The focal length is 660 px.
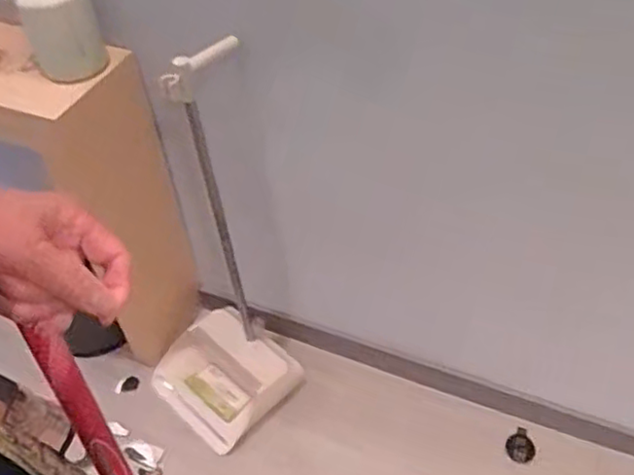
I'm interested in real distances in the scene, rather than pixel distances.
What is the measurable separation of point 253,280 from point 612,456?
0.799 m

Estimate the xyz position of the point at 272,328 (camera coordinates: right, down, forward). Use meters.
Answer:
(-0.104, 0.215, 1.556)

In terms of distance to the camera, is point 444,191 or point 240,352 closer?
point 444,191

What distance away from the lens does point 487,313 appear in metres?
1.039

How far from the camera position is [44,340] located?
0.426 m

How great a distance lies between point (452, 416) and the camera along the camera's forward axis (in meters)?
1.376

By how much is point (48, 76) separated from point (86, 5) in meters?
0.146

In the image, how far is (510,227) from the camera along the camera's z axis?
0.850m

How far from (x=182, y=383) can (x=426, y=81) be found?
1010mm

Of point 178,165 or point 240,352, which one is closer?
point 178,165

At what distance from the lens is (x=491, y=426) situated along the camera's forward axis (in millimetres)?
1357

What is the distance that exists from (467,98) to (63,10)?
653 millimetres

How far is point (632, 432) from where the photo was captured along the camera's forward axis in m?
1.263

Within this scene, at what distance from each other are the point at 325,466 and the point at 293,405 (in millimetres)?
147

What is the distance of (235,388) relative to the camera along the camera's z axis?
1.435m

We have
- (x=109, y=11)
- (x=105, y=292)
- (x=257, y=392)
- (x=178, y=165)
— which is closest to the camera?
(x=105, y=292)

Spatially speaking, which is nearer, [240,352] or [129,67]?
[129,67]

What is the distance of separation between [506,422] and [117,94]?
1.047 metres

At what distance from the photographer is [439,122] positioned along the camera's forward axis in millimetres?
707

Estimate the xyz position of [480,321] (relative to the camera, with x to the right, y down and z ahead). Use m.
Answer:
(0.260, 0.134, 1.048)

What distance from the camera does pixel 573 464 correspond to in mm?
1294

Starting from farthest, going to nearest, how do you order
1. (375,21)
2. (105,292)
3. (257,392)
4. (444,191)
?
(257,392), (444,191), (375,21), (105,292)

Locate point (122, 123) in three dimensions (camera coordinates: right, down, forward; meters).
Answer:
(-0.418, -0.245, 1.413)
